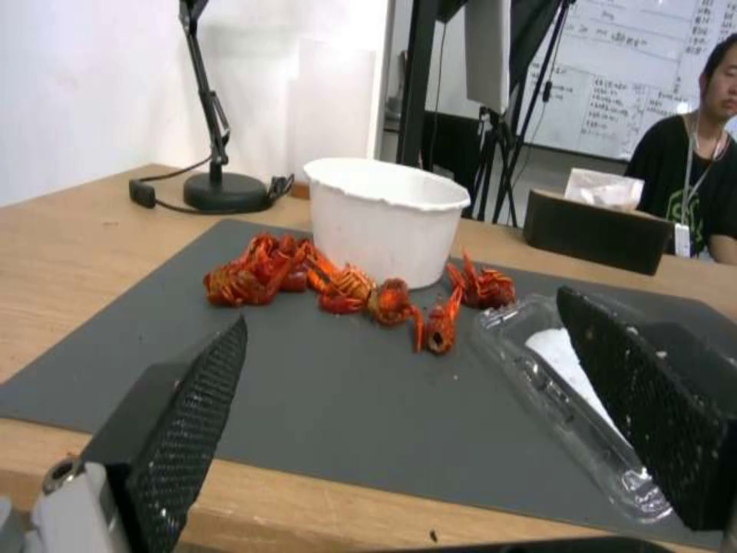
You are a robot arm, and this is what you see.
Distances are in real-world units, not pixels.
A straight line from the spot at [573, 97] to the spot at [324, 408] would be 2.588 meters long.
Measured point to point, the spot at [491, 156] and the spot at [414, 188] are 1.640 meters apart.
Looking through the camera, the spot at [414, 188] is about 0.607 meters away.
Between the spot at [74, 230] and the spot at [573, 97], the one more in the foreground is the spot at [74, 230].
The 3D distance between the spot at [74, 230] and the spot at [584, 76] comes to 2.632 meters.
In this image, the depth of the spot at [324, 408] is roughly 0.287 meters.
